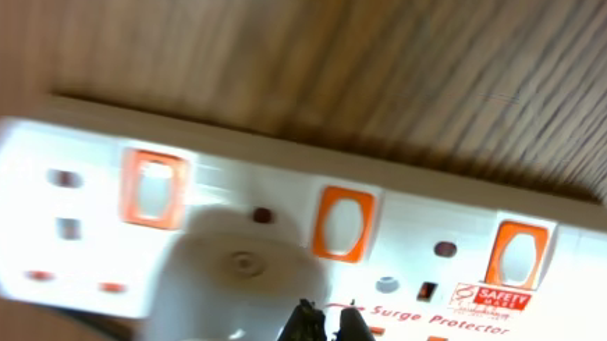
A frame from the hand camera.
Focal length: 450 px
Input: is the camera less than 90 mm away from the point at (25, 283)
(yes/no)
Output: No.
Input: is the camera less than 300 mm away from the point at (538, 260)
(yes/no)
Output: Yes.
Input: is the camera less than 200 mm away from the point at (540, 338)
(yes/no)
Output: Yes.
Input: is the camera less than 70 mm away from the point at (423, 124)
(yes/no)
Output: No.
